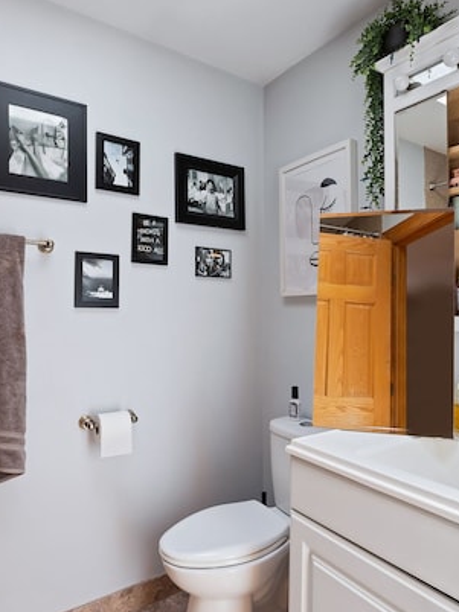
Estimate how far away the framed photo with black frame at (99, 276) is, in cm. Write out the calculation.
Edge pixels: (97, 253), (97, 308)
True size ≈ 22.3 cm
Size in the image = 308 - 253 = 55 px
Focal length ≈ 440 px
Depth = focal length × true size / size in the image = 440 × 22.3 / 55 = 178.4 cm
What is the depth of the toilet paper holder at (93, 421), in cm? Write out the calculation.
Edge pixels: (78, 425), (139, 418)
True size ≈ 23.9 cm
Size in the image = √((139 - 78)² + (425 - 418)²) = 61 px
Depth = focal length × true size / size in the image = 440 × 23.9 / 61 = 172.4 cm
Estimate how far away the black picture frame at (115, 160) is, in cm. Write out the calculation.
Edge pixels: (117, 136), (117, 192)
True size ≈ 23.4 cm
Size in the image = 192 - 136 = 56 px
Depth = focal length × true size / size in the image = 440 × 23.4 / 56 = 183.9 cm
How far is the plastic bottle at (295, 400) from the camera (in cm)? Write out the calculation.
Edge pixels: (294, 385), (294, 419)
True size ≈ 15.0 cm
Size in the image = 419 - 385 = 34 px
Depth = focal length × true size / size in the image = 440 × 15.0 / 34 = 194.1 cm
